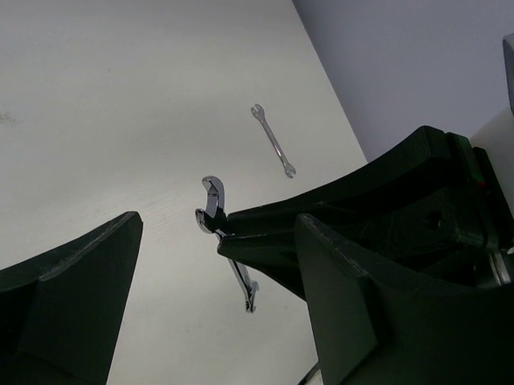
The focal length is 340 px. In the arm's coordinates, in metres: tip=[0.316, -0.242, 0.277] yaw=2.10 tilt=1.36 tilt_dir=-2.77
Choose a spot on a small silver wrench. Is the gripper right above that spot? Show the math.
Small silver wrench: pixel (258, 112)
Where the gripper would land: (74, 283)
Offset right in the image ≈ 0.233 m
Offset up in the image ≈ 0.293 m
Image right, in the arm's axes = (cos(yaw), sin(yaw)) = (cos(2.10), sin(2.10)) = (-0.505, 0.863)
Image up, in the arm's axes = (-sin(yaw), cos(yaw)) = (-0.863, -0.505)
Move = offset right * image right + offset up * image up = 0.233 * (-0.505, 0.863) + 0.293 * (-0.863, -0.505) = (-0.371, 0.053) m
Goal = tip + move = (0.316, -0.242) + (-0.371, 0.053) = (-0.055, -0.189) m
Length of the move = sqrt((-0.371)^2 + 0.053^2) = 0.375 m
Lined up (within 0.02 m)? 0.375 >= 0.02, so no
